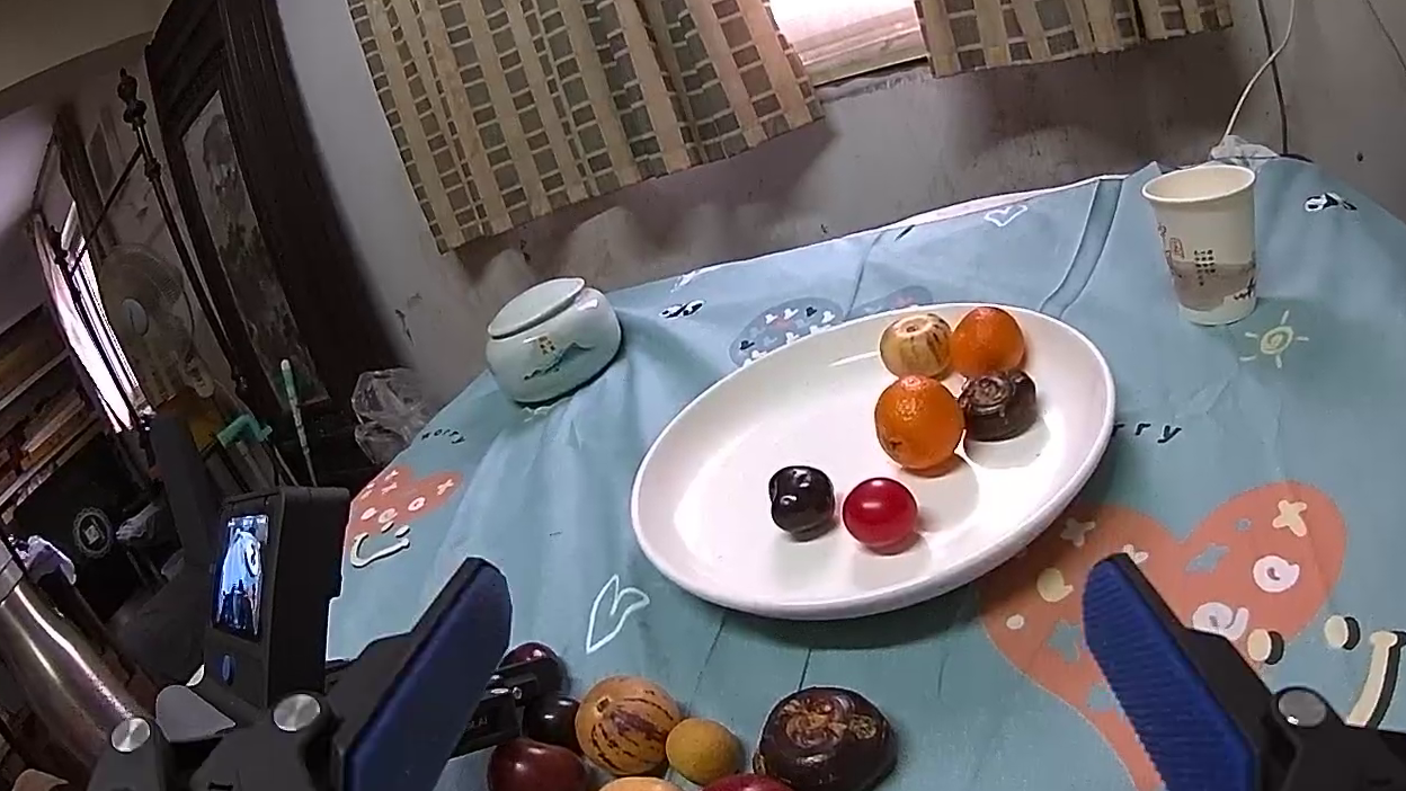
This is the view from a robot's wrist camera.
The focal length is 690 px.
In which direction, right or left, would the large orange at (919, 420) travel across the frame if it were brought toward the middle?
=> Left.
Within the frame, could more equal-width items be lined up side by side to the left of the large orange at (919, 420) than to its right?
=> Yes.
